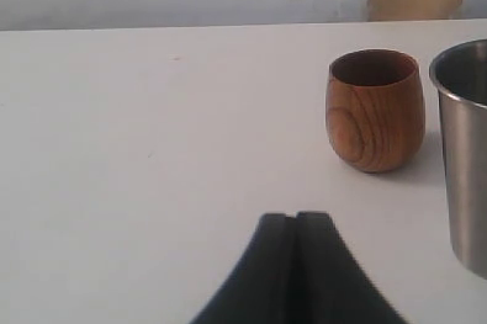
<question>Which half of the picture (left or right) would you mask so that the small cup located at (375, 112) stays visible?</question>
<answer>left</answer>
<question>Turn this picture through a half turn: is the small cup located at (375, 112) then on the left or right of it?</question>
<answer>left</answer>
